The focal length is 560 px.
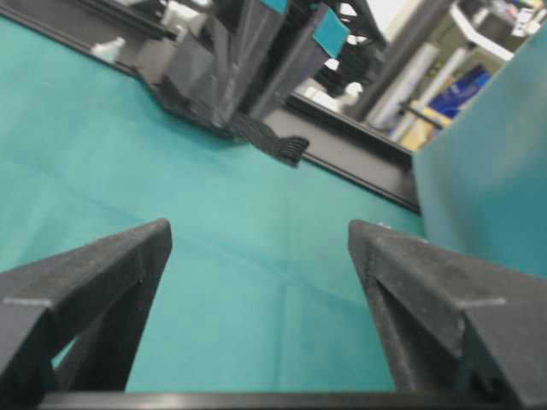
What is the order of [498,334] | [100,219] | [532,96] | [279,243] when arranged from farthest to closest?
[532,96]
[279,243]
[100,219]
[498,334]

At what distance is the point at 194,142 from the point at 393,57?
2.103 meters

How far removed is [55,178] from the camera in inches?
20.81

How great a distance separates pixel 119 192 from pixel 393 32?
2286 mm

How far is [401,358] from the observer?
123 mm

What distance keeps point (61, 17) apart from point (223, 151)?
29.6cm

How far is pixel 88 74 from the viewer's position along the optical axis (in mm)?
683

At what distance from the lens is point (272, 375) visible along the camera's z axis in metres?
0.488

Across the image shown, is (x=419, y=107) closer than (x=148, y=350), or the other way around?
(x=148, y=350)

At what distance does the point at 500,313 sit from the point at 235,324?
0.439m

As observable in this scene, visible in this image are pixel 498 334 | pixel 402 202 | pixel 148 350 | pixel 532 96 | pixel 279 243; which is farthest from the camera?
pixel 402 202

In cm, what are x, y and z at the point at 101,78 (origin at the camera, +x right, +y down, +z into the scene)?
(-21.0, -16.7, 69.1)

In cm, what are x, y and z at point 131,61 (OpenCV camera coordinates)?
(-18.7, -20.2, 74.7)

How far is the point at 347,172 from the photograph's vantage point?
2.666ft

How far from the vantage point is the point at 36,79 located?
24.56 inches

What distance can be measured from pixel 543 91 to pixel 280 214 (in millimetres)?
387

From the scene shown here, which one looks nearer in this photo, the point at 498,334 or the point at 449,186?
the point at 498,334

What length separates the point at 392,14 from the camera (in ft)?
8.415

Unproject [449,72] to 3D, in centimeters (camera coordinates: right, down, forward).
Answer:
(74.8, -58.2, 230.6)

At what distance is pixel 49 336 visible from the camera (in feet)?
0.263

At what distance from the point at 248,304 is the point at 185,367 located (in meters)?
0.105

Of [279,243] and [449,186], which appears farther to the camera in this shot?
[449,186]

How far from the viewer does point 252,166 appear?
0.716 metres
